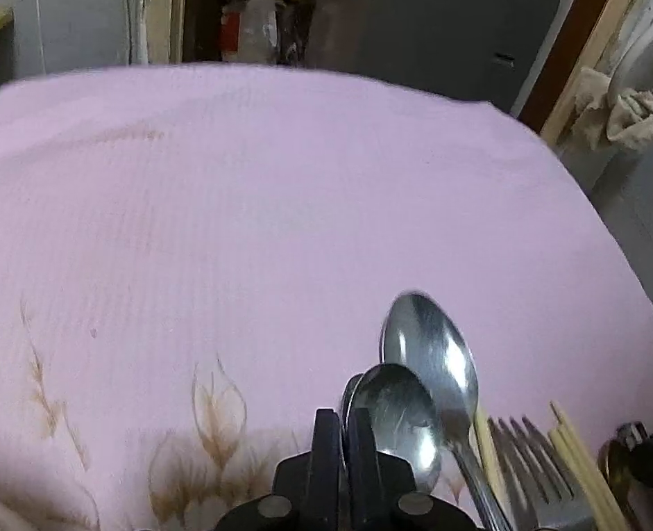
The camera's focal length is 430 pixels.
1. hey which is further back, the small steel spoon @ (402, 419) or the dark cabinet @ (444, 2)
the dark cabinet
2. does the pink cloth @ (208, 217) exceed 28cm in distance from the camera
no
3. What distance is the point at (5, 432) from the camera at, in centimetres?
10.5cm
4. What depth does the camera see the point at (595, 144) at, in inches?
23.4in
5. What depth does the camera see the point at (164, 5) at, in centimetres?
48.3cm
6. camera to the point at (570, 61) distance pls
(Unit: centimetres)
63.8cm
